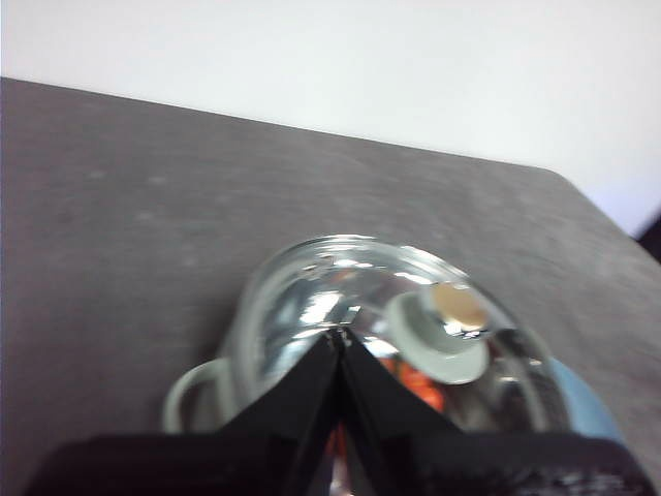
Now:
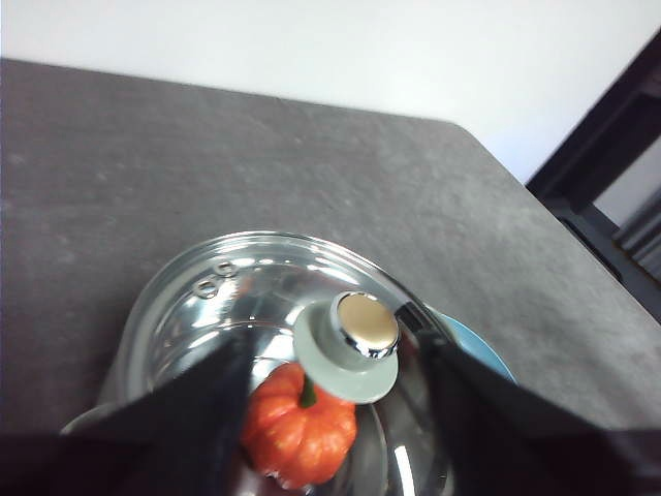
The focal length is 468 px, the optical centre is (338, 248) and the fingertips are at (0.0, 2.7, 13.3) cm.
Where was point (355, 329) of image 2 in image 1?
[445, 310]
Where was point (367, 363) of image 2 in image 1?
[455, 345]
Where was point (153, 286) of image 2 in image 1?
[267, 268]
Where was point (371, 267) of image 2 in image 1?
[460, 275]
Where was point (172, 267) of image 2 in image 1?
[283, 255]
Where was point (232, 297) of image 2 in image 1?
[330, 295]
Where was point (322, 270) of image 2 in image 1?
[412, 278]
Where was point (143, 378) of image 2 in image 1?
[256, 343]
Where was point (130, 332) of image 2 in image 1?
[248, 301]
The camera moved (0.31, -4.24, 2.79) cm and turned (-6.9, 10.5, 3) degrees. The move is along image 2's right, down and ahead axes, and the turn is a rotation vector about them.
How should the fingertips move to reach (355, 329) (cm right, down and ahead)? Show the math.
In image 1: (445, 310)
Lens distortion: small
Corrected for the turn = (445, 310) rotated by (6.9, -10.5, -3) degrees = (358, 249)
Disparity in y = 249 - 329 = -80 px
Pixels from centre = 249 - 248 = 1 px
Depth = (focal length * move down - pixels from centre * move ahead) / disparity = (468 * (-4.24) - 1 * 2.79) / (-80) = (-1984.32 - 2.79) / (-80) = -1987.11 / (-80) = 24.8 cm
Right of the camera = (x - centre x) * depth / focal length = (355 - 338) * 24.8 / 468 = 0.9 cm
Down from the camera = (y - centre y) * depth / focal length = (329 - 248) * 24.8 / 468 = 4.3 cm
Offset = (right, down, depth) - fingertips = (0.9, 4.3, 24.8) - (0.0, 2.7, 13.3) = (0.9, 1.6, 11.5) cm
Between the fingers? no
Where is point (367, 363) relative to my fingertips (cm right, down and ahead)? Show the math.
In image 1: (455, 345)
Lens distortion: small
Corrected for the turn = (455, 345) rotated by (6.9, -10.5, -3) degrees = (369, 282)
Disparity in y = 282 - 363 = -81 px
Pixels from centre = 282 - 248 = 34 px
Depth = (focal length * move down - pixels from centre * move ahead) / disparity = (468 * (-4.24) - 34 * 2.79) / (-81) = (-1984.32 - 94.86) / (-81) = -2079.18 / (-81) = 25.7 cm
Right of the camera = (x - centre x) * depth / focal length = (367 - 338) * 25.7 / 468 = 1.6 cm
Down from the camera = (y - centre y) * depth / focal length = (363 - 248) * 25.7 / 468 = 6.3 cm
Offset = (right, down, depth) - fingertips = (1.6, 6.3, 25.7) - (0.0, 2.7, 13.3) = (1.6, 3.6, 12.4) cm
Between the fingers? no
